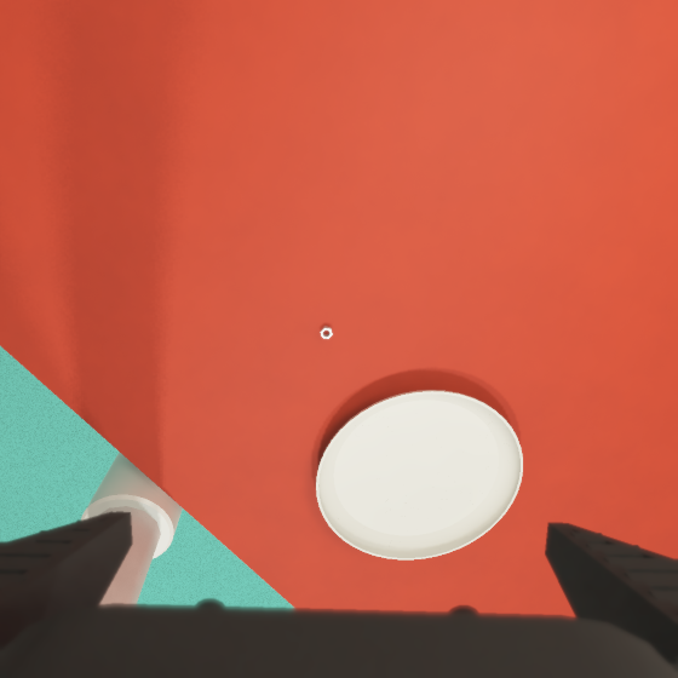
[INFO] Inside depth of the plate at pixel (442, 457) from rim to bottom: 0.016 m
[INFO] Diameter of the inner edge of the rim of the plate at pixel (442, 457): 0.204 m
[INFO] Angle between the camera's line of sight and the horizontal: 67 deg
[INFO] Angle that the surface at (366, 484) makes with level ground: 0 deg
